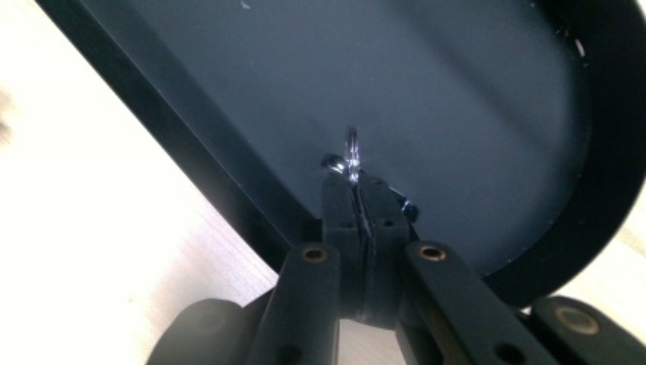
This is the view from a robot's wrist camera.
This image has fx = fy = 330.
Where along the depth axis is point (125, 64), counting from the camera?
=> 14.9 cm
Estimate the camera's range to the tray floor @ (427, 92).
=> 14.4 cm
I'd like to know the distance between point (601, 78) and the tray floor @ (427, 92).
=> 6.6 cm
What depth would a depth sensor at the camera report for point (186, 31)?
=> 14.8 cm
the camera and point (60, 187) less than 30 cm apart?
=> Yes
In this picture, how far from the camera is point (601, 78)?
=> 13.0 cm
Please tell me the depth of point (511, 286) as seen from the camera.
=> 13.7 cm
